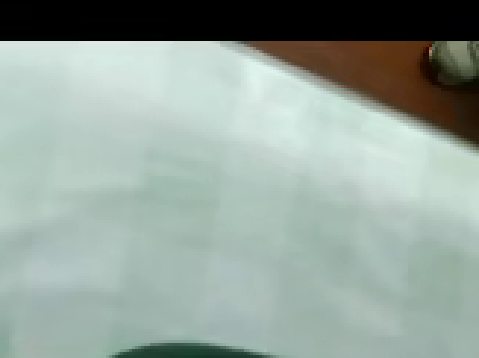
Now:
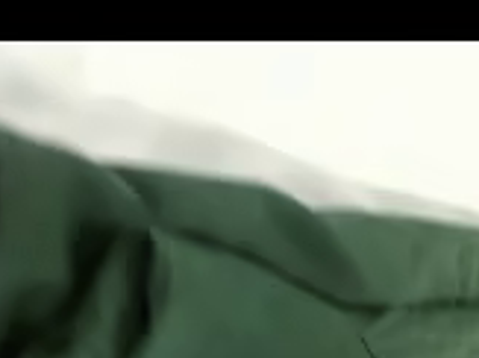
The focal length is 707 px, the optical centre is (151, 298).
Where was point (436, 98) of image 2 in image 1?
[443, 328]
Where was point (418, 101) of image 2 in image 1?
[421, 333]
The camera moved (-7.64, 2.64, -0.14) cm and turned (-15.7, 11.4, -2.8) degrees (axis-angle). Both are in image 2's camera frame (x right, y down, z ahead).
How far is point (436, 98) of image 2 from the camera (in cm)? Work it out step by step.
Same point in image 1: (443, 328)
Lens distortion: small
Corrected for the turn = (443, 328) rotated by (15.7, -11.4, 2.8) degrees = (296, 145)
Shift in x = 296 - 436 = -140 px
Pixels from centre = 296 - 151 = 145 px
Depth = (focal length · move right - pixels from centre · move ahead) / shift = (707 · (-7.64) - 145 · (-0.14)) / (-140) = (-5401.48 - (-20.3)) / (-140) = -5381.18 / (-140) = 38.4 cm
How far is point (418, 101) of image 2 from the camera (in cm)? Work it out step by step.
Same point in image 1: (421, 333)
Lens distortion: small
Corrected for the turn = (421, 333) rotated by (15.7, -11.4, 2.8) degrees = (275, 149)
Shift in x = 275 - 418 = -143 px
Pixels from centre = 275 - 151 = 124 px
Depth = (focal length · move right - pixels from centre · move ahead) / shift = (707 · (-7.64) - 124 · (-0.14)) / (-143) = (-5401.48 - (-17.36)) / (-143) = -5384.12 / (-143) = 37.7 cm
